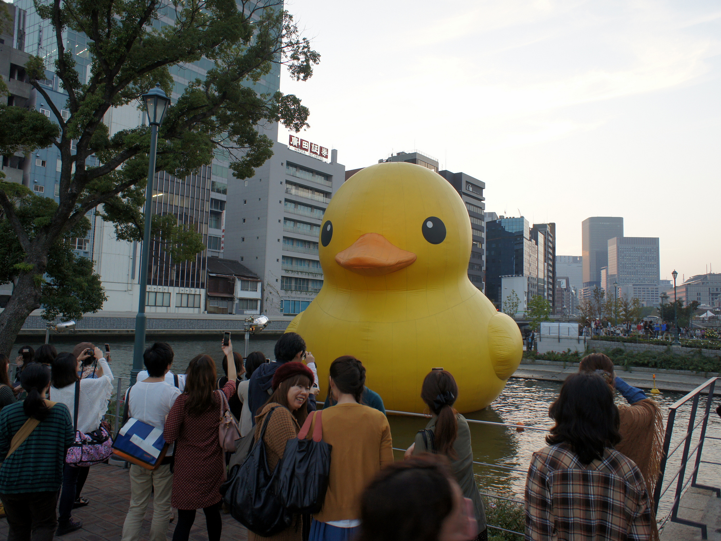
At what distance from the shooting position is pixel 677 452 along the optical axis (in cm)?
874

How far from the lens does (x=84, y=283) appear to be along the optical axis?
1324 centimetres

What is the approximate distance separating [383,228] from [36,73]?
9.99 m

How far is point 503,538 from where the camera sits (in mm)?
4085

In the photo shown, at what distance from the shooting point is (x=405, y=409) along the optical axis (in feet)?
27.8

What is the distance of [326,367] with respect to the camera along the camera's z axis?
28.6 feet

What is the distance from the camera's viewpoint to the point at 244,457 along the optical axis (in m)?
3.09

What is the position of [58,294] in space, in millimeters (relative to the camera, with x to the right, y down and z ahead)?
(-8626, 691, 13564)

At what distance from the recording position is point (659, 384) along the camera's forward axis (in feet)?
51.0

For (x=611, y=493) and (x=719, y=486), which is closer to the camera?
(x=611, y=493)

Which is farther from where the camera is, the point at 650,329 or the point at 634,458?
the point at 650,329

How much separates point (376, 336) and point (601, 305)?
47799mm

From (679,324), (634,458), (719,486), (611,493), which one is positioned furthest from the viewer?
(679,324)

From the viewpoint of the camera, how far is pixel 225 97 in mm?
12185

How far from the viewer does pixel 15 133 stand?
11.0 metres

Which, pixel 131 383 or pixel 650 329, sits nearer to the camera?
pixel 131 383

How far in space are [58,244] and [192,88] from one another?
5687 mm

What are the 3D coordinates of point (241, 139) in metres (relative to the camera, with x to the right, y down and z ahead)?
(-3.39, -3.74, 13.51)

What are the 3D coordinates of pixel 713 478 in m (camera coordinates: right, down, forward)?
(5.27, 3.09, 7.05)

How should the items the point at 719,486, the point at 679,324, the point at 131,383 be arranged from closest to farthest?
the point at 719,486, the point at 131,383, the point at 679,324

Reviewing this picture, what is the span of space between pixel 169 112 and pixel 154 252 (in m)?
41.3

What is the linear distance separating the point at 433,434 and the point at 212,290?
56.2m

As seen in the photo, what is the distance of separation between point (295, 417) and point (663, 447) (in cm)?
277
